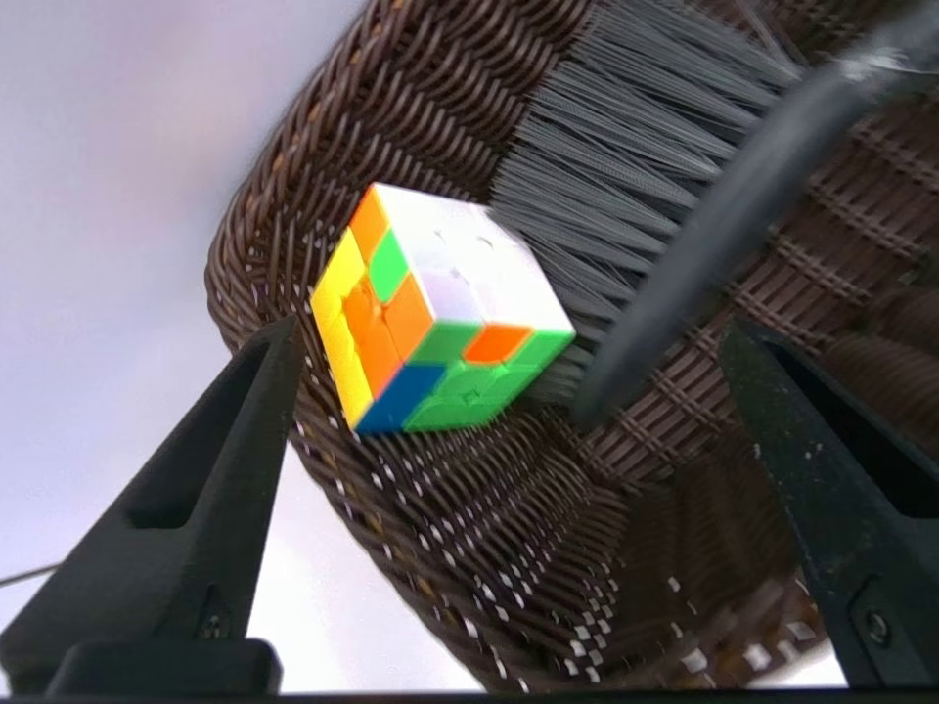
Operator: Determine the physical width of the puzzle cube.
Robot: Around 7.7 cm across.
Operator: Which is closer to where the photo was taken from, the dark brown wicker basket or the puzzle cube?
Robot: The puzzle cube is closer.
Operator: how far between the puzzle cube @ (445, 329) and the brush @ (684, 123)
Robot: Estimated: 8.3 cm.
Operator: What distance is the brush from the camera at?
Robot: Maybe 16.6 cm.
